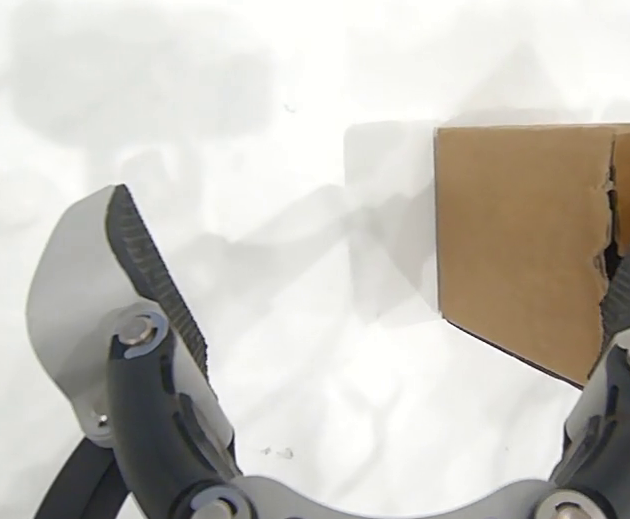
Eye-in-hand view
Operator: Depth order question: does the spot at (31, 426) come after the spot at (130, 468) going away from the camera?
Robot: yep
Operator: So how far away from us is the spot at (364, 60) in this picture (millimetres)? Reply in plain English.
Robot: The spot at (364, 60) sits 170 millimetres from the camera.
Operator: Find the depth of the spot at (159, 340). I need it in millimetres. Reply in plain English.
Robot: Measured from the camera, the spot at (159, 340) is 83 millimetres away.
Operator: Is the spot at (267, 225) less than 300 millimetres out from the lens?
Robot: yep
Operator: Quick one: depth of the spot at (375, 75) (millimetres)? Reply in plain English.
Robot: The camera sees the spot at (375, 75) at a depth of 173 millimetres.
Operator: From the camera, how far is the spot at (437, 33) (millimetres)? Reply in plain English.
Robot: By my estimate, the spot at (437, 33) is 178 millimetres from the camera.
Operator: Work out how far the spot at (130, 468) is from the spot at (437, 33). I need it in millimetres. Reply in plain English.
Robot: distance from the spot at (130, 468) to the spot at (437, 33) is roughly 175 millimetres
